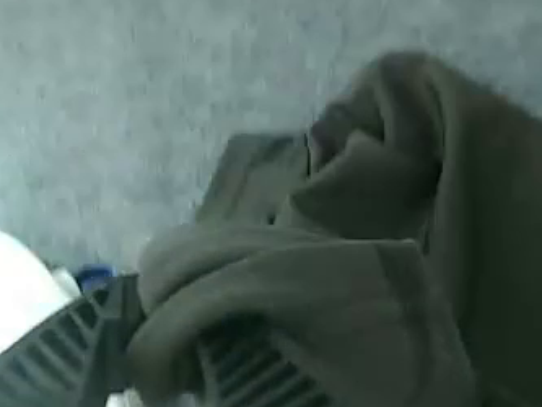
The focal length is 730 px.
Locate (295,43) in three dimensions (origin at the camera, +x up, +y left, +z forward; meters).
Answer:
(0.093, -0.014, 0.424)

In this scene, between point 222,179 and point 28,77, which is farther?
point 28,77

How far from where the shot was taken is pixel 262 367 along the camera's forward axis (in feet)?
0.35

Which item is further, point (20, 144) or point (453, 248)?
point (20, 144)

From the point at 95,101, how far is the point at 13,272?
0.13 meters

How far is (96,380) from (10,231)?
1.060 ft

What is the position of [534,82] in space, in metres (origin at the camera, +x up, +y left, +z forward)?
(0.062, -0.134, 0.391)

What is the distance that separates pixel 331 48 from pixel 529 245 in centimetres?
17.1

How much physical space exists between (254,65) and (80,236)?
0.457 feet

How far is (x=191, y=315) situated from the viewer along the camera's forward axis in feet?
0.38

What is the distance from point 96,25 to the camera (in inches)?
17.91

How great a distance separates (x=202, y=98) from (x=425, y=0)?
13.7 cm

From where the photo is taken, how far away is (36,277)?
0.35 meters

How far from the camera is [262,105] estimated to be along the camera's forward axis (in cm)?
41.2

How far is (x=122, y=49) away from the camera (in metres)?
0.44

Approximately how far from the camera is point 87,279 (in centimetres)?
36.4

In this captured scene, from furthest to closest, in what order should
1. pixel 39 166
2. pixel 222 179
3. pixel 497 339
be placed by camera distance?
1. pixel 39 166
2. pixel 222 179
3. pixel 497 339

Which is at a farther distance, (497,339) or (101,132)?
(101,132)

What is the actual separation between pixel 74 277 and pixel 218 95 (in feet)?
0.44

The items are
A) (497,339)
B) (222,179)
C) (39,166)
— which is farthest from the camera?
(39,166)

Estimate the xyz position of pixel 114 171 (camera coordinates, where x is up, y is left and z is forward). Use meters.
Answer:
(0.018, 0.088, 0.410)

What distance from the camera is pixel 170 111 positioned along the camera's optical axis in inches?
16.52

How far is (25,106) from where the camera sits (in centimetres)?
43.9
